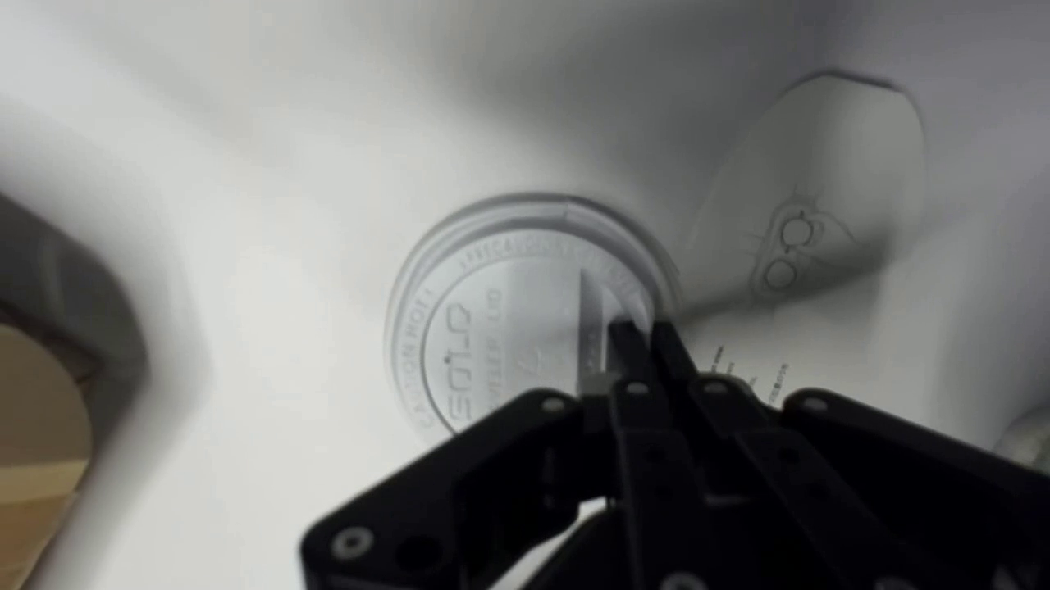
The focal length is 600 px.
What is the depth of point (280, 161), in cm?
17.7
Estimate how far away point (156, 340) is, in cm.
19.4
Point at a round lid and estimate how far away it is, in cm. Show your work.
Location: (534, 267)
Endpoints: (386, 347), (659, 249)
Apparent span = √((659 - 386)² + (347 - 249)²) = 290 px
True span ≈ 8.7 cm
Depth = focal length × true span / apparent span = 600 × 8.7 / 290 = 18.0 cm
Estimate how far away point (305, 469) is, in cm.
20.2
